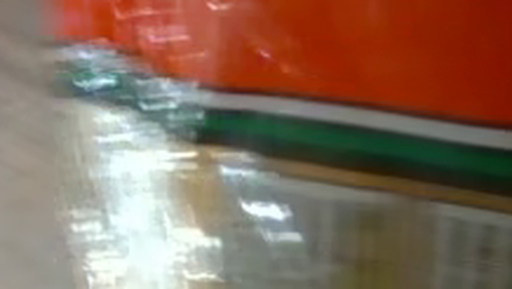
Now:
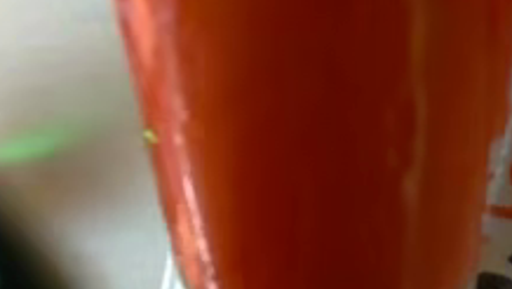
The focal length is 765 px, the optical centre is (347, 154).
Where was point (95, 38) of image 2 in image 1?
out of view
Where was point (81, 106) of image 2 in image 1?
out of view
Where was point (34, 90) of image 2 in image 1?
out of view
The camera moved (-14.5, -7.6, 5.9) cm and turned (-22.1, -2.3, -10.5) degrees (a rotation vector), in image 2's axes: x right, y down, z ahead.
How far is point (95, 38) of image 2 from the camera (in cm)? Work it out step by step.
Same point in image 1: out of view, so can't triangulate
Depth ≈ 23.6 cm
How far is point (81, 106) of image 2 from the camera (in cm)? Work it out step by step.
Same point in image 1: out of view, so can't triangulate
Depth ≈ 26.3 cm
